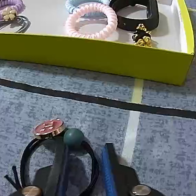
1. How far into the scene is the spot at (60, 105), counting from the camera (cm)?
14.7 cm
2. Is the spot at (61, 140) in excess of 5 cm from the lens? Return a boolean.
True
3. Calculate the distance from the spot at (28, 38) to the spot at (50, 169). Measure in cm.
10.4 cm
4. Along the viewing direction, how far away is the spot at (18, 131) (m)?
0.135 m
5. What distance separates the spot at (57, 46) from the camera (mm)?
154 mm
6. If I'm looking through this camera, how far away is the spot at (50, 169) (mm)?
95 mm
